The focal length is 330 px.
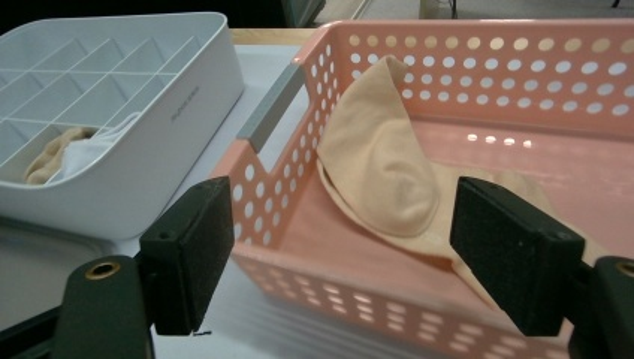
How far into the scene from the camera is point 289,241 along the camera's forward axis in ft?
0.757

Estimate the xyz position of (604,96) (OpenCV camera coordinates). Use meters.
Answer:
(0.204, -0.058, 0.228)

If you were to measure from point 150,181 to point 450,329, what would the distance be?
0.224m

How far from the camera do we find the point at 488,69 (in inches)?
9.55

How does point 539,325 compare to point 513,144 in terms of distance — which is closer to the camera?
point 539,325

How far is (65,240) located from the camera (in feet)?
0.869

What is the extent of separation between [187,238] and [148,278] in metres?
0.011

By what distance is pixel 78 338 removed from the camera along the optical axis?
1.90 inches

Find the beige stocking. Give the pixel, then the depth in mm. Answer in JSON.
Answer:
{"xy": [377, 159], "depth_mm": 230}

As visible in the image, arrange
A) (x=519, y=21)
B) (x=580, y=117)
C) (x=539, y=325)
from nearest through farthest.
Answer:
(x=539, y=325) < (x=519, y=21) < (x=580, y=117)

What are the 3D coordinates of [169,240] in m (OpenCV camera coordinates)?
(-0.030, 0.012, 0.066)

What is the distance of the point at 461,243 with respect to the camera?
0.316 ft

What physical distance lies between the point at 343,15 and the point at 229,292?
6.858 feet

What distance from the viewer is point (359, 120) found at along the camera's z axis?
0.830 feet

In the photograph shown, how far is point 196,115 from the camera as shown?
0.289m

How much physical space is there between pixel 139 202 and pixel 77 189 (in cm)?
4.6

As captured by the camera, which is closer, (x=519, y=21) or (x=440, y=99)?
(x=519, y=21)

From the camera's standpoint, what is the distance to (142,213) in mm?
250
